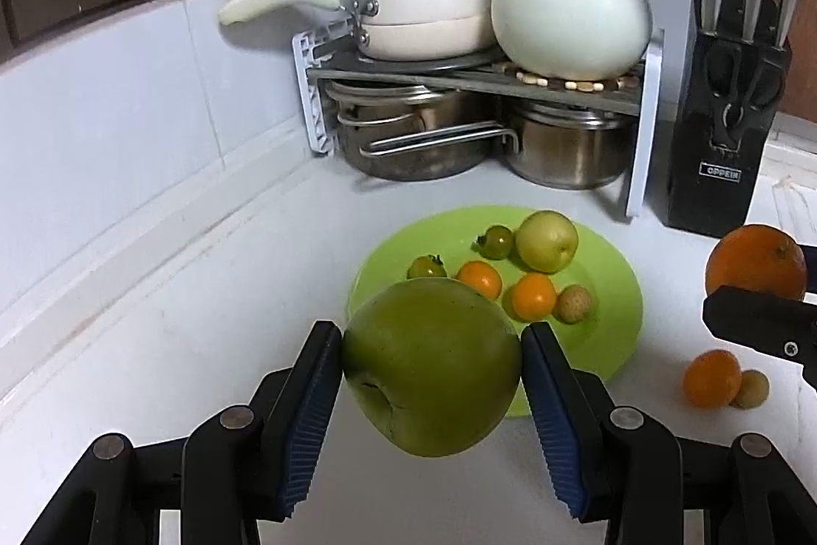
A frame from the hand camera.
1. Which side should I shove the black knife block located at (733,89) from, left or right, so it slides out of the frame across the more distant side edge?
A: left
B: right
B
2. If this photo were mirrored by mistake, on which side of the black knife block located at (733,89) would the large green apple located at (429,353) appear, left or right?
A: left
B: right
B
3. After a quarter turn to the left, which edge would the lime-green plate located at (602,342) be closer to, the top or bottom?
A: top
B: bottom
A
4. Under the convention that brightness falls off with distance from the lens in a depth image, which object shows up more brightly, the black knife block located at (733,89) or the large green apple located at (429,353)?
A: the black knife block
B: the large green apple
B
